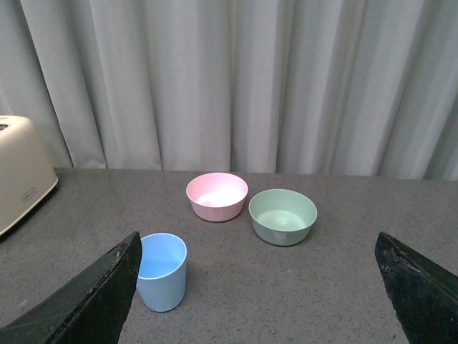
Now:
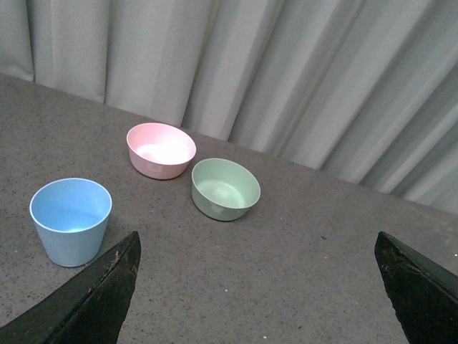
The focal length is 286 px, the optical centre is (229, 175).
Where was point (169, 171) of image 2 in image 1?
[229, 212]
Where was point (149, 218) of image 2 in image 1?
[221, 258]
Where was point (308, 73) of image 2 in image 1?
[332, 90]
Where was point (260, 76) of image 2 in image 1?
[289, 106]
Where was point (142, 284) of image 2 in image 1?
[227, 317]
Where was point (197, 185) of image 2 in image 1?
[257, 218]
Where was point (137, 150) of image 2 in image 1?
[197, 200]
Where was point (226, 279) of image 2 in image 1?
[304, 300]
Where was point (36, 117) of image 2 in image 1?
[113, 195]
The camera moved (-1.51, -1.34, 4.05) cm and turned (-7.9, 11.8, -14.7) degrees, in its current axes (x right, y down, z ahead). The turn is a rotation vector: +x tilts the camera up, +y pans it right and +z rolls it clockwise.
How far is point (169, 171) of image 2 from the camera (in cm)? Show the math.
Same point in image 1: (229, 212)
Lens distortion: small
Without the rotation = (229, 212) rotated by (7.9, -11.8, 14.7) degrees = (165, 164)
Shift in y = 164 - 171 = -7 px, too small to triangulate
Estimated depth: about 47.4 cm
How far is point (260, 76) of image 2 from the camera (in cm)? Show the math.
Same point in image 1: (289, 106)
Lens distortion: small
Without the rotation = (289, 106) rotated by (7.9, -11.8, 14.7) degrees = (252, 76)
Shift in x = 252 - 260 = -8 px, too small to triangulate
Estimated depth: about 61.1 cm
